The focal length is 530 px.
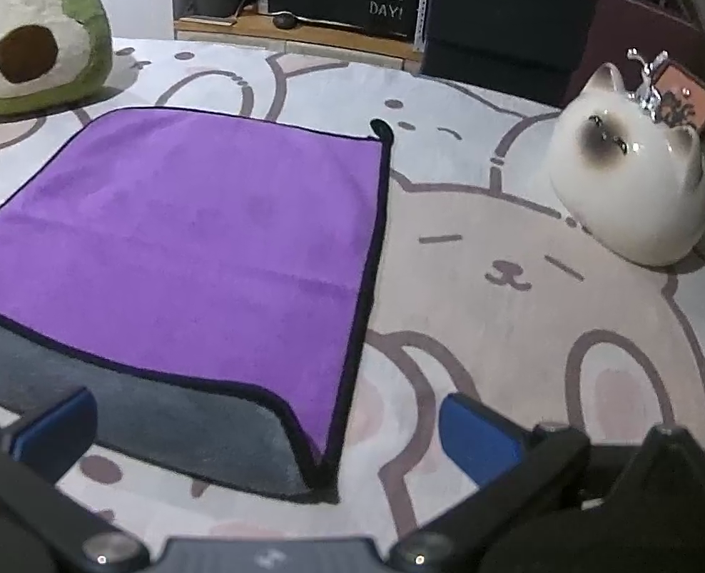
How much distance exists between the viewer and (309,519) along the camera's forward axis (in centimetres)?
23.9

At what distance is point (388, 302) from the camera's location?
13.50 inches

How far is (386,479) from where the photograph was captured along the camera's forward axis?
259mm

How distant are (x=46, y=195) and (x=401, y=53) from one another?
1879 millimetres

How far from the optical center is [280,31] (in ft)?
6.56

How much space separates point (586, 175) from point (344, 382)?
10.76 inches

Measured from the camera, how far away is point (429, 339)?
0.33 m

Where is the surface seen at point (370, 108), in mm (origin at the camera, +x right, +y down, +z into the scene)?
(22, -182, 524)

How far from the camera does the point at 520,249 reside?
0.40 metres

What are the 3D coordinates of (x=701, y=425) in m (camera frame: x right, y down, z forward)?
(0.245, 0.095, 0.301)

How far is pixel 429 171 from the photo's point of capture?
0.46 m

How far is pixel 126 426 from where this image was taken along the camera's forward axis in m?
0.24

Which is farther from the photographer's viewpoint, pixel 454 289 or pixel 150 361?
pixel 454 289

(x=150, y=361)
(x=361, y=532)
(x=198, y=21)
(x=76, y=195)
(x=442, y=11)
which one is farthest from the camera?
(x=198, y=21)

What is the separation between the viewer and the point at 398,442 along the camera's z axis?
0.27 metres

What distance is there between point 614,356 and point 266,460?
246mm

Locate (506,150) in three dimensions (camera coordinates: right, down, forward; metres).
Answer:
(0.157, -0.132, 0.502)

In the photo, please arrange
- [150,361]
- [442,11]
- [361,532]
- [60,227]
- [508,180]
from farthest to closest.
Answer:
[442,11], [508,180], [60,227], [150,361], [361,532]

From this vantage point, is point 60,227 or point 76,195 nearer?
point 60,227

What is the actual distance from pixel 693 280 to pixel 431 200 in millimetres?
253

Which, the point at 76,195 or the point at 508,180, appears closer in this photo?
the point at 76,195

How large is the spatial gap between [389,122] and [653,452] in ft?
1.53

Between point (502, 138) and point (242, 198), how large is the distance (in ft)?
0.93
